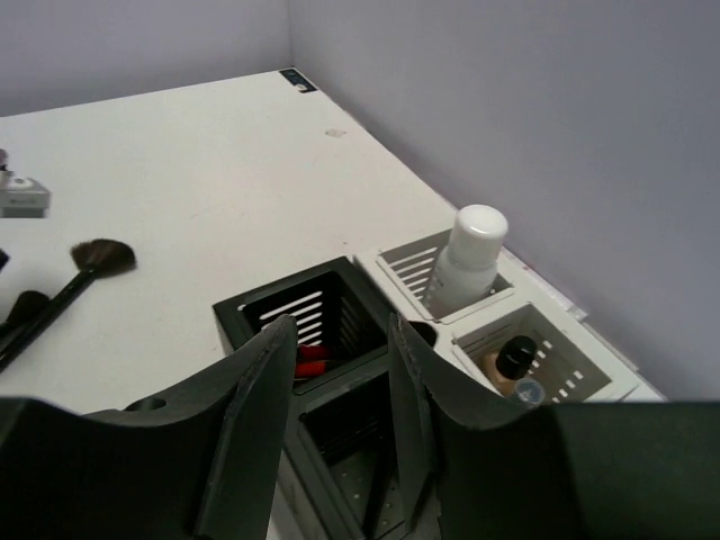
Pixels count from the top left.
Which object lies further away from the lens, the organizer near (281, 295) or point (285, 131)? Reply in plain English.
Measured from the camera, the farther of the organizer near (281, 295) and point (285, 131) is point (285, 131).

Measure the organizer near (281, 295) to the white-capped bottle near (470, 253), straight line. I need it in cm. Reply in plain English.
A string stretched from the organizer near (281, 295) to the white-capped bottle near (470, 253) would measure 13.6 centimeters.

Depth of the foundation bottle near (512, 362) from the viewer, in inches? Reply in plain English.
The z-distance from the camera to the foundation bottle near (512, 362) is 12.1 inches.

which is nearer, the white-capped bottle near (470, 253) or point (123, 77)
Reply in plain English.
In the depth comparison of the white-capped bottle near (470, 253) and point (123, 77), the closer one is the white-capped bottle near (470, 253).

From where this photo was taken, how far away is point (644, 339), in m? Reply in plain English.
From the viewpoint of this photo, point (644, 339) is 0.452 meters away.

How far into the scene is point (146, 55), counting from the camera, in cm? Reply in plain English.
The range from the camera to point (146, 55) is 78.7 centimeters.

